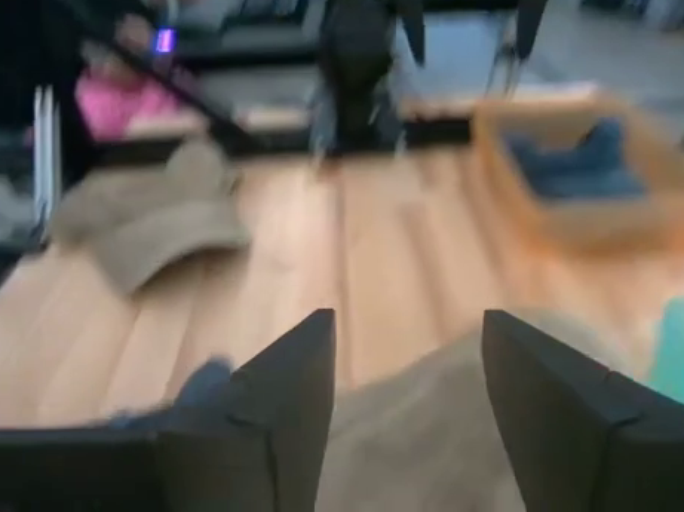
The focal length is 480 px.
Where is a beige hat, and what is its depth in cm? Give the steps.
Location: (153, 215)
Endpoints: (90, 244), (234, 185)
Span in pixels = √((234 − 90)² + (244 − 185)²) = 156 px
True span ≈ 15.8 cm
Depth = focal length × true span / span in pixels = 480 × 15.8 / 156 = 48.6 cm
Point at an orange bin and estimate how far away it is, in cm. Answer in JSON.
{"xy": [661, 220], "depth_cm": 40.7}
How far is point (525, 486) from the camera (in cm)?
8.5
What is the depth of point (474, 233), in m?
0.494
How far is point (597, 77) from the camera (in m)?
3.100
